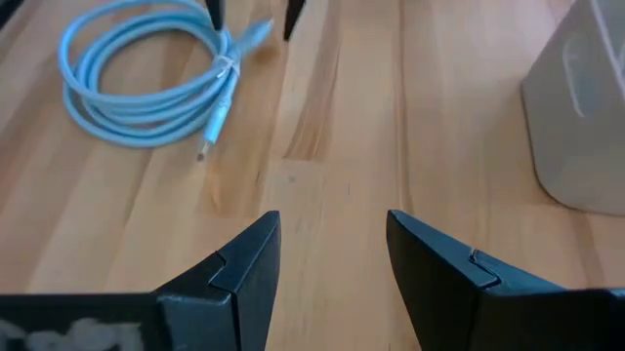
Looking at the spot at pixel column 555, row 325 and the spot at pixel column 420, row 182, what sits nearer the lens is the spot at pixel column 555, row 325.
From the viewpoint of this photo, the spot at pixel column 115, row 262 is 20.1 centimeters away.
Seen from the camera, the spot at pixel column 277, row 188 lies at a depth of 22.1 centimeters.
The distance from the spot at pixel column 277, row 188 to the spot at pixel column 136, row 191 is 10.0 centimeters.
